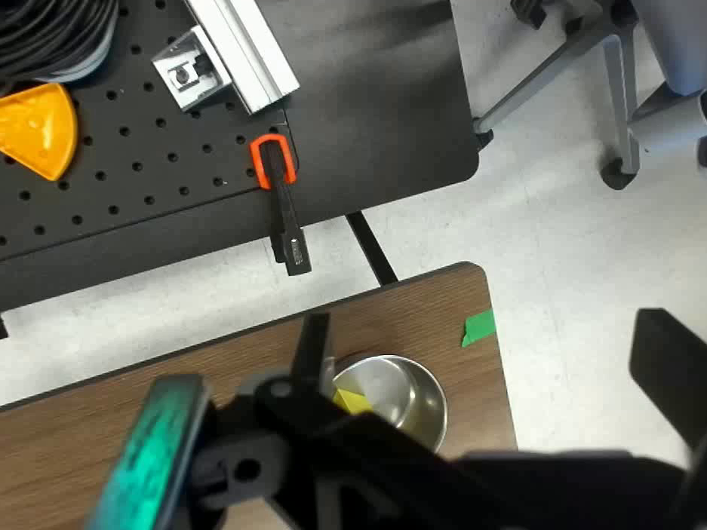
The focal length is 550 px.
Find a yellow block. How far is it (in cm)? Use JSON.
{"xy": [25, 123], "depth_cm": 36.4}
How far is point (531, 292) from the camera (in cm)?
131.2
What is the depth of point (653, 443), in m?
1.54
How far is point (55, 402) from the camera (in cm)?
43.0
